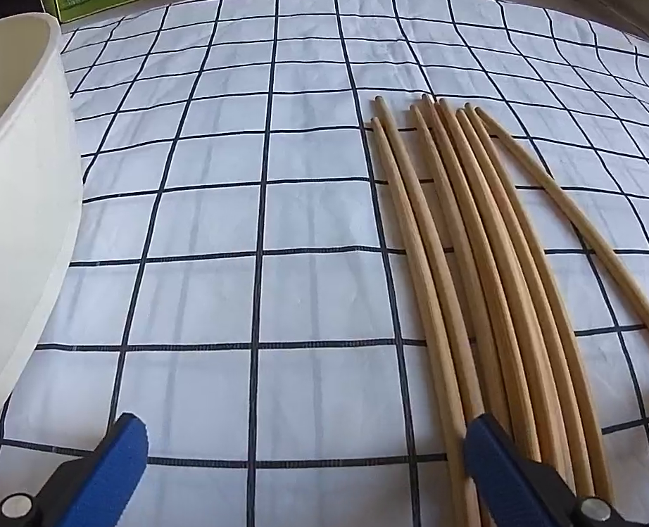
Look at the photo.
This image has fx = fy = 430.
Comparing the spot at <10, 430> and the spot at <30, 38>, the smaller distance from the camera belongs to the spot at <10, 430>.
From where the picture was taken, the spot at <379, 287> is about 15.3 cm away.
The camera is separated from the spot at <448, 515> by 10.6 cm.
